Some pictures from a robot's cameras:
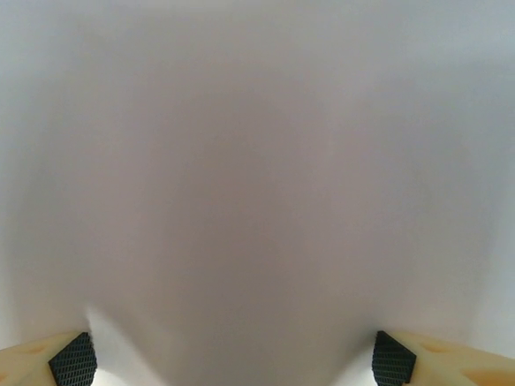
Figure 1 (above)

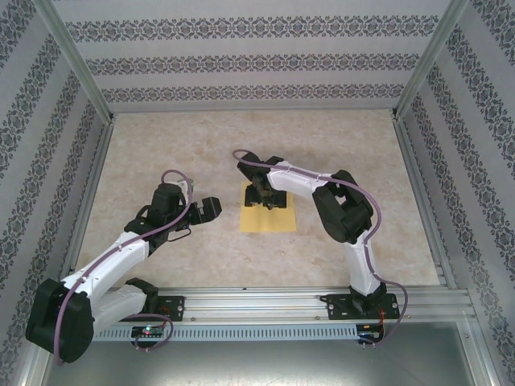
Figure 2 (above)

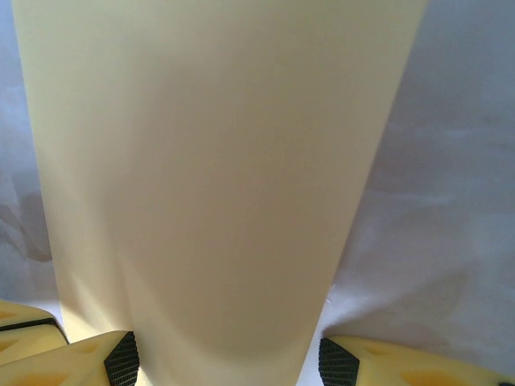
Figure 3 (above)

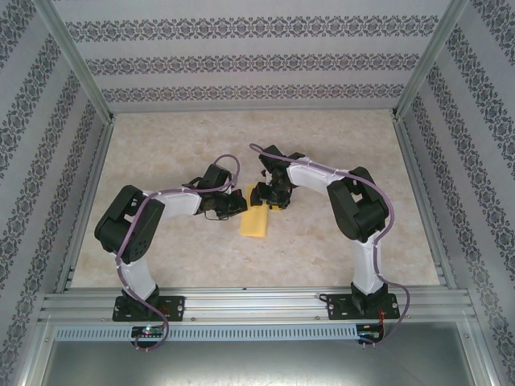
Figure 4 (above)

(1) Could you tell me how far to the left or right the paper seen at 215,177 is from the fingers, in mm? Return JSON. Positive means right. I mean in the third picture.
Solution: {"right_mm": -4}
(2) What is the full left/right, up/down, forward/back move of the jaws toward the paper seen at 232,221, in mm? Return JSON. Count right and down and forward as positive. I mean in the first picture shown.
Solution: {"right_mm": -1, "down_mm": -36, "forward_mm": 4}
